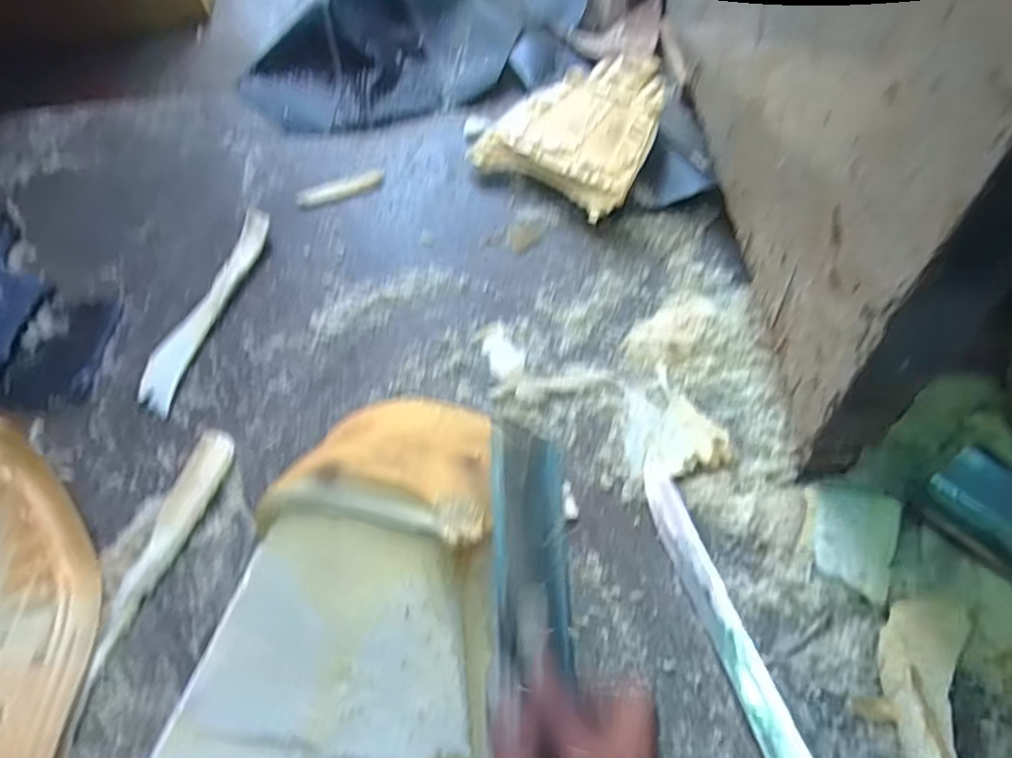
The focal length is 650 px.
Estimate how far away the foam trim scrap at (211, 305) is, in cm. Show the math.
Endpoints: (260, 209), (146, 407)
True span: about 23.6 cm
Span in the image = sqrt((260 - 146)^2 + (407 - 209)^2) = 228 px
Depth = focal length * true span / span in the image = 650 * 23.6 / 228 = 67.3 cm
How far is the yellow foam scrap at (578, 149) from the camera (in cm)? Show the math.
Endpoints: (659, 59), (587, 216)
True span: about 19.0 cm
Span in the image = sqrt((659 - 587)^2 + (216 - 59)^2) = 173 px
Depth = focal length * true span / span in the image = 650 * 19.0 / 173 = 71.4 cm
